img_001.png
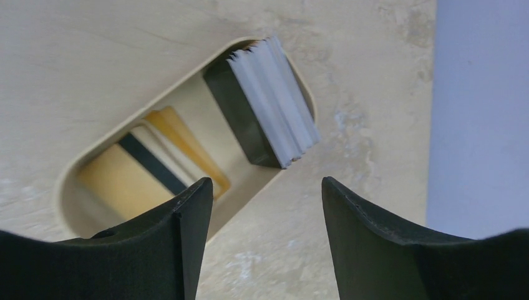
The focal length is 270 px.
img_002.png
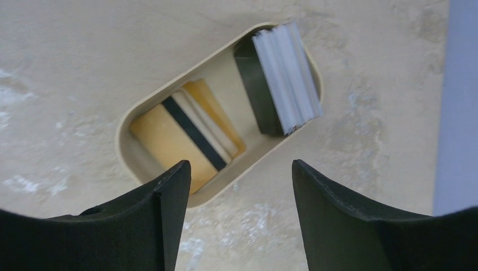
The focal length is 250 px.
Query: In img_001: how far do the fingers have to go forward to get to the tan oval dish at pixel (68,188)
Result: The gripper's remaining advance to be level with the tan oval dish at pixel (68,188) is 19 millimeters.
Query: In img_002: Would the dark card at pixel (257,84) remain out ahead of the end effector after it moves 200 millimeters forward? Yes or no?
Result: no
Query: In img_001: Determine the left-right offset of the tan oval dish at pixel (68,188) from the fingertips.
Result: The side offset from the fingertips to the tan oval dish at pixel (68,188) works out to 141 millimeters left.
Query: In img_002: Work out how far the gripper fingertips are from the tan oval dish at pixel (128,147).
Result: The separation between the fingertips and the tan oval dish at pixel (128,147) measures 117 millimeters.
